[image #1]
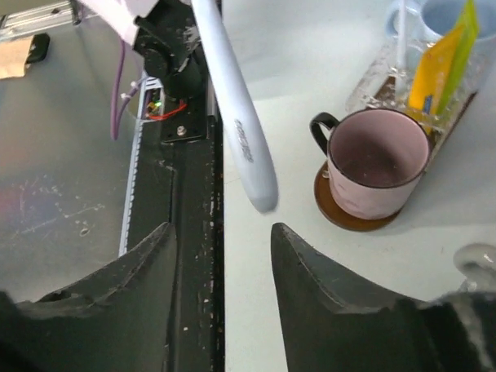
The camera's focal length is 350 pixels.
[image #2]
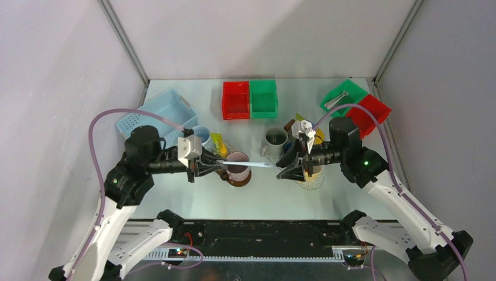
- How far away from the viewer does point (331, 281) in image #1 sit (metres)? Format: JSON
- {"result_m": 0.084}
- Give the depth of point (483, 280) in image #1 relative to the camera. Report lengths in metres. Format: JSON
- {"result_m": 0.346}
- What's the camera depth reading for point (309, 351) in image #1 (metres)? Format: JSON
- {"result_m": 0.084}
